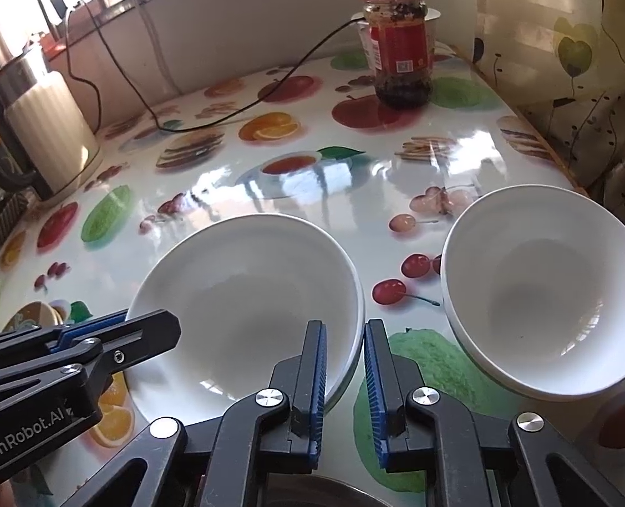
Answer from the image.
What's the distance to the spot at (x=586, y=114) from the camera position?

Approximately 301 millimetres.

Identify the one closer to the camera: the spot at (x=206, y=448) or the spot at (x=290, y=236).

The spot at (x=206, y=448).

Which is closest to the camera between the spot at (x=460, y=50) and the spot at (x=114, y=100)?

The spot at (x=460, y=50).

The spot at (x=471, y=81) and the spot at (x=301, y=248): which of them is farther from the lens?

The spot at (x=471, y=81).

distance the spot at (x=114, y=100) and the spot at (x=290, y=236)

Approximately 616 millimetres.

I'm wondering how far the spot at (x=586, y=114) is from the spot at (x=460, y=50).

Approximately 230 millimetres.

